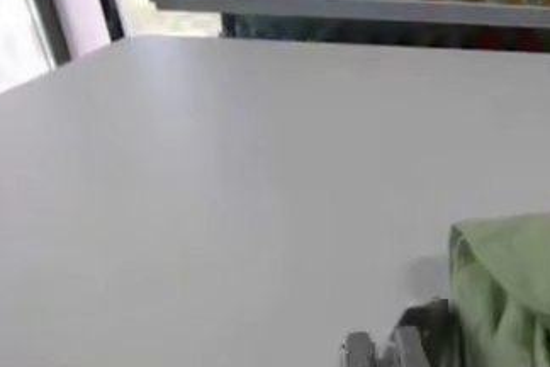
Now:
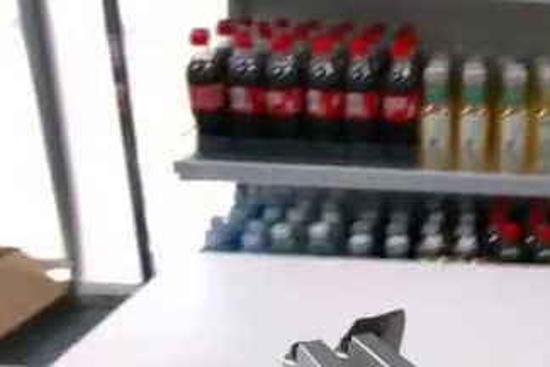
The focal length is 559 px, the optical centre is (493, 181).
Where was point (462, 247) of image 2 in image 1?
hidden
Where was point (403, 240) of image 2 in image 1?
hidden
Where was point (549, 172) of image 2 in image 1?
[535, 2]
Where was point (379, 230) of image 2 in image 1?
hidden
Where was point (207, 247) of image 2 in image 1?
hidden
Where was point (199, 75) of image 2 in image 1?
out of view
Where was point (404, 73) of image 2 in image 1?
out of view
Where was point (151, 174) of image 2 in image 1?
[143, 22]
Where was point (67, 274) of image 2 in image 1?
hidden
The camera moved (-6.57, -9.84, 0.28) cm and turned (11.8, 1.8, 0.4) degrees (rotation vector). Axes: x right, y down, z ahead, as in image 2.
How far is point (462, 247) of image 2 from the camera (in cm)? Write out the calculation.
Match in image 1: hidden, so can't triangulate
Depth by eye ≈ 113.0 cm
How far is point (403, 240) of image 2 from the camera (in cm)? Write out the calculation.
Match in image 1: hidden, so can't triangulate
Depth by eye ≈ 114.6 cm
